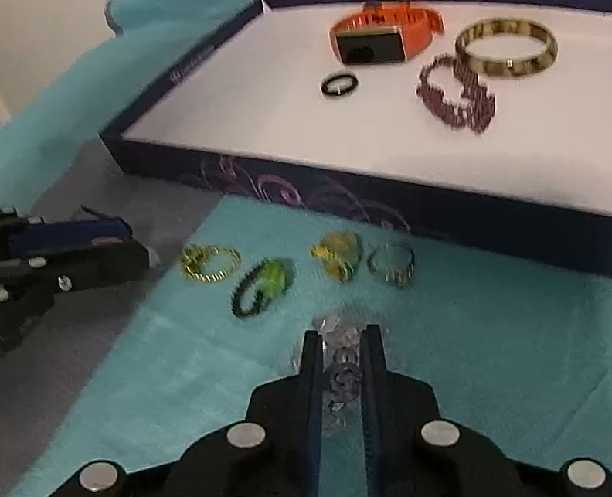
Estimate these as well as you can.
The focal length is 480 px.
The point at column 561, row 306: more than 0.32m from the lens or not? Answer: no
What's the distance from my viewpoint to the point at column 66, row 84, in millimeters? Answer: About 480mm from the camera.
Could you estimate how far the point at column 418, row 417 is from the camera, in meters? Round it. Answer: Close to 0.08m.
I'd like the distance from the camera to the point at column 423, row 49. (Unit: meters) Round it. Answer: Somewhere near 0.27m.
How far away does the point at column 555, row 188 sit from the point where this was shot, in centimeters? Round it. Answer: The camera is 17cm from the point at column 555, row 188.
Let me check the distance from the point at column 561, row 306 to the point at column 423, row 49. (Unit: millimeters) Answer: About 192mm.
